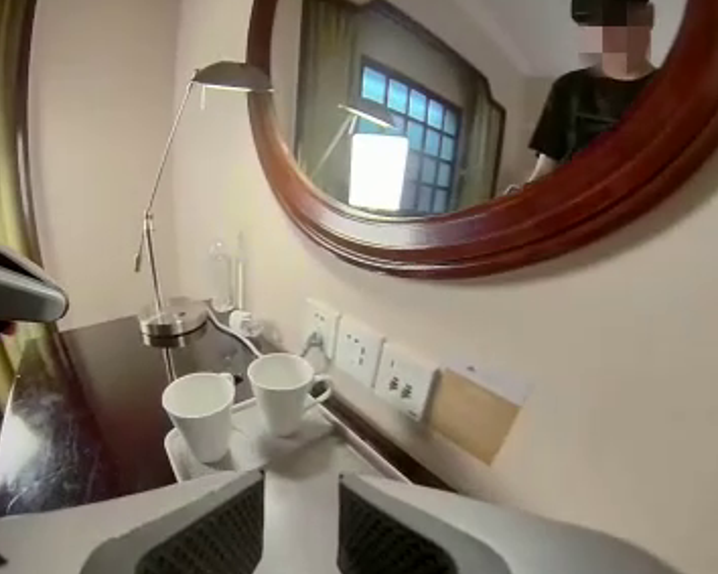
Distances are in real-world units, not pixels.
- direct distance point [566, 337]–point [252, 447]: 387 mm.
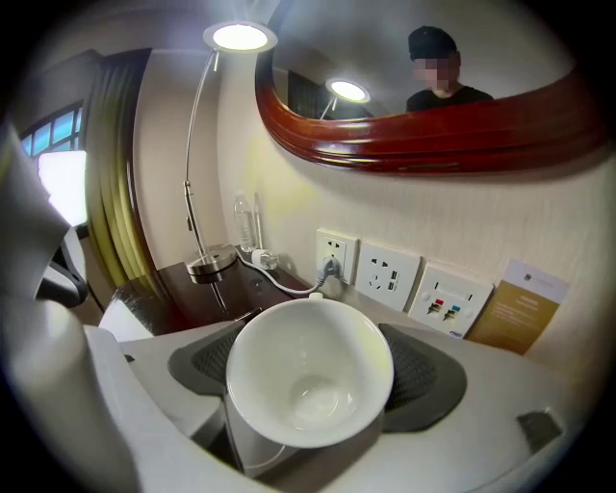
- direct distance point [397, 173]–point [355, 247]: 122 mm.
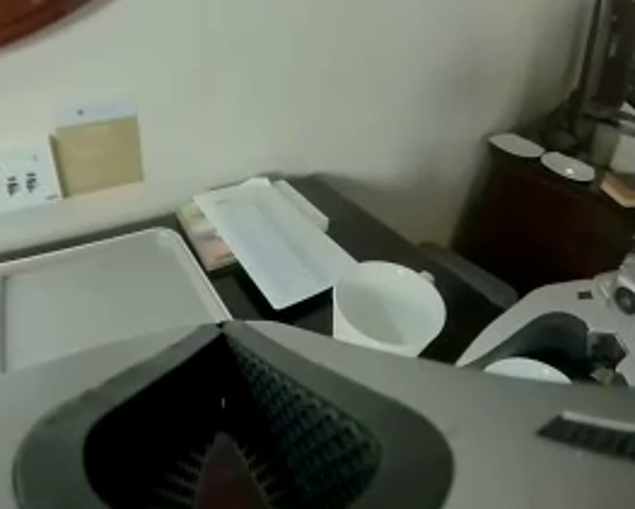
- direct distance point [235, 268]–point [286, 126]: 246 mm.
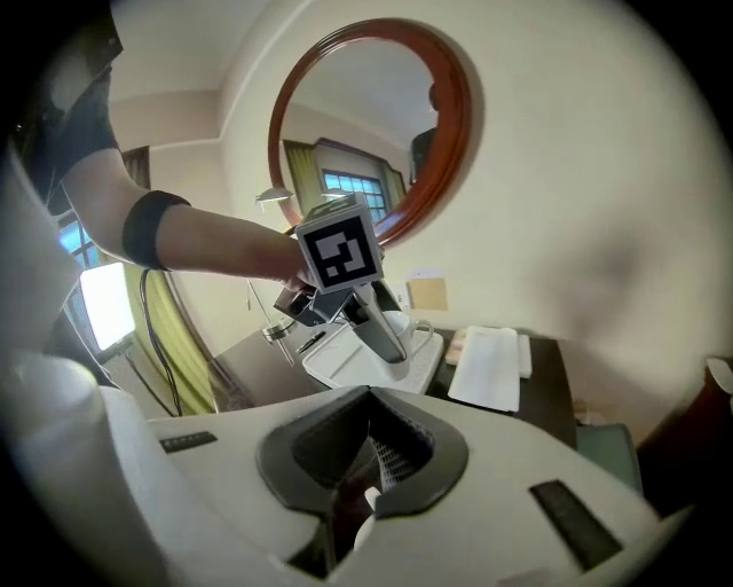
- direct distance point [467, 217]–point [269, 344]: 779 mm.
